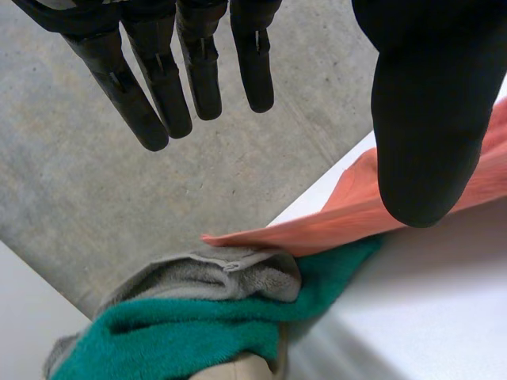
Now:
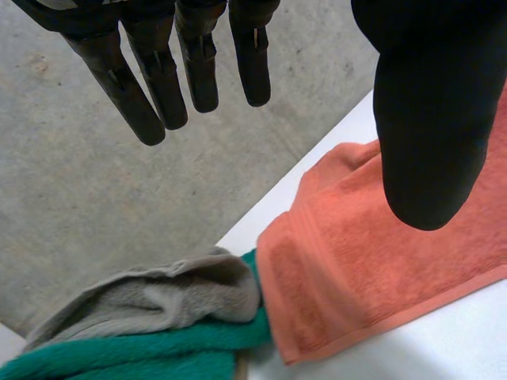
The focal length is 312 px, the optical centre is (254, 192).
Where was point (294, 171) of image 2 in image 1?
[326, 176]
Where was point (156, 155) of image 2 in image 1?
[201, 156]
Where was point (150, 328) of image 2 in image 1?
[213, 295]
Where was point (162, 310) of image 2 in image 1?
[221, 284]
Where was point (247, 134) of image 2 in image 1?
[284, 139]
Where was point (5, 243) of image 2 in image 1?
[70, 228]
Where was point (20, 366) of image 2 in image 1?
[120, 312]
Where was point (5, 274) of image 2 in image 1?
[69, 255]
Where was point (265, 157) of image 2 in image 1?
[300, 162]
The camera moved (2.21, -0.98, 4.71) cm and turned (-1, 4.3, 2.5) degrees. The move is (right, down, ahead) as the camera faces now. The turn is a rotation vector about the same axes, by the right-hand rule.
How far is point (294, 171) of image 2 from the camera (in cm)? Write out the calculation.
Same point in image 1: (326, 176)
Lens distortion: small
Corrected for the turn = (326, 176) rotated by (1, -4.3, -2.5) degrees = (301, 168)
Shift in x = 301 - 294 = 7 px, too small to triangulate
Depth by eye ≈ 62.5 cm
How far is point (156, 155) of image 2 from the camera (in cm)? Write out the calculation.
Same point in image 1: (201, 156)
Lens distortion: small
Corrected for the turn = (201, 156) rotated by (1, -4.3, -2.5) degrees = (175, 153)
Shift in x = 175 - 156 = 19 px
Pixels from centre = 175 - 254 = -79 px
Depth = (focal length · move right - pixels from centre · move ahead) / shift = (312 · 2.21 - (-79) · 4.71) / 19 = (689.52 - (-372.09)) / 19 = 1061.61 / 19 = 55.9 cm
